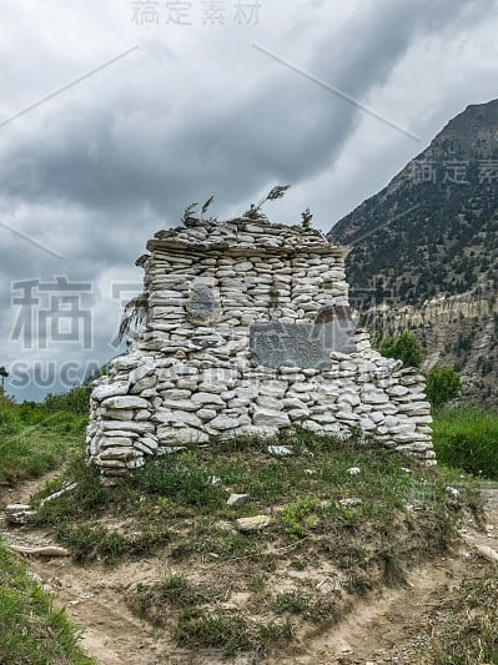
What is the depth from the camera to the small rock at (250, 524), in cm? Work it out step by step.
Opposite edges: (234, 526), (271, 520)
Physical size across the line of sight ~ 34.6 cm
Size in the image = sqrt((271 - 234)**2 + (526 - 520)**2) = 37 px
Focal length ~ 580 px
Depth = focal length * physical size / size in the image = 580 * 34.6 / 37 = 542.4 cm
